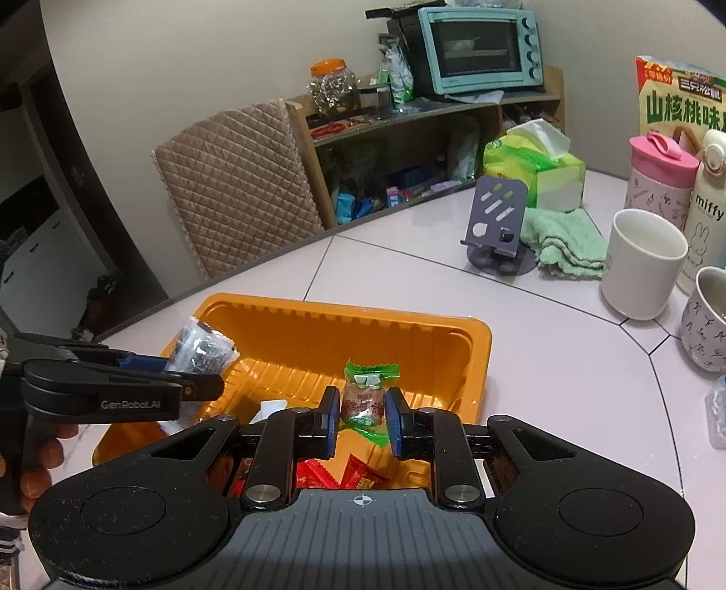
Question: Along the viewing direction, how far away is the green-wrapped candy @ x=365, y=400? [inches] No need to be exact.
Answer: 6

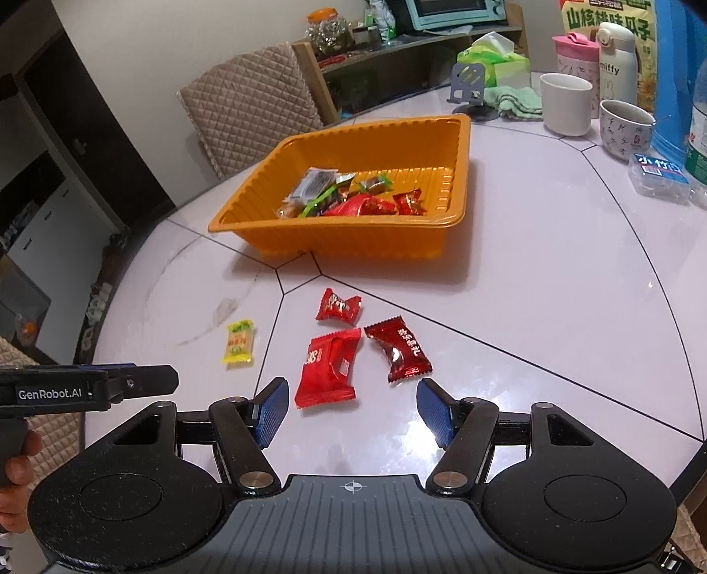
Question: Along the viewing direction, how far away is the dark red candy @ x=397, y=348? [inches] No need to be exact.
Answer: 10

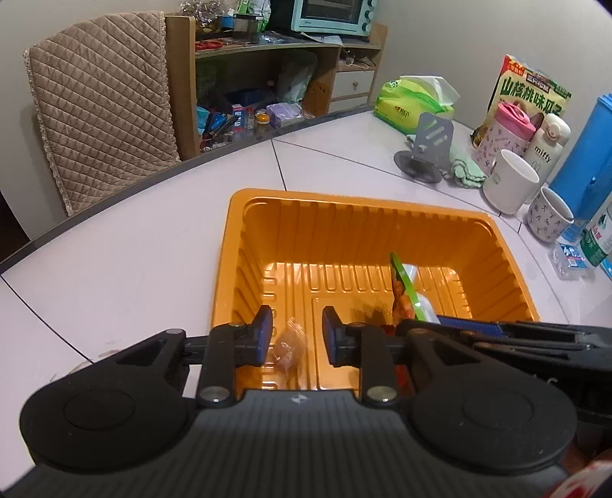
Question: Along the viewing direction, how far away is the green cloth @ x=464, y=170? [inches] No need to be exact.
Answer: 16

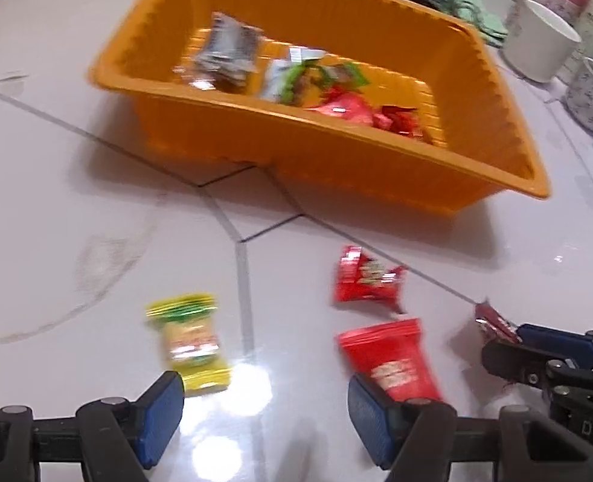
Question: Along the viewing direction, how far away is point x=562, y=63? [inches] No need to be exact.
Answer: 18

